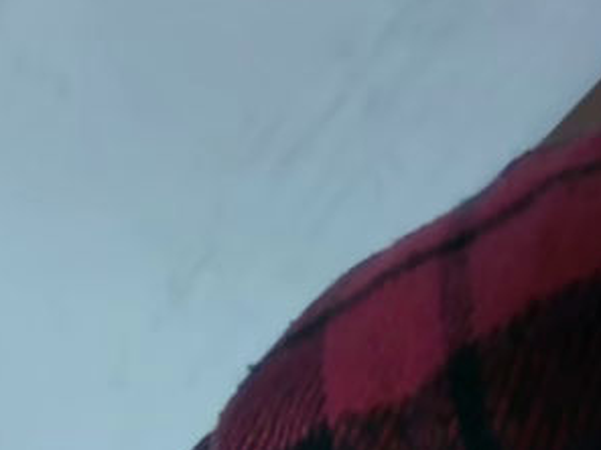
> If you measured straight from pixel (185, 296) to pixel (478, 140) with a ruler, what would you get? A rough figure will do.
about 240 mm
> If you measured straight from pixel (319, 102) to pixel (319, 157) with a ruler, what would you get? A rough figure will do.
about 38 mm
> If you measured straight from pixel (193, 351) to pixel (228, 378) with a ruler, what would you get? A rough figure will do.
about 40 mm
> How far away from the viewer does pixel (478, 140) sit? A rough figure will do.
about 489 mm
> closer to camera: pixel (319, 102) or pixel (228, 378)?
pixel (319, 102)
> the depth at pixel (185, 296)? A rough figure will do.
about 489 mm
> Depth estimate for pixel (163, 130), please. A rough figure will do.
about 429 mm
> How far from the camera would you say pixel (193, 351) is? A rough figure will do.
about 513 mm
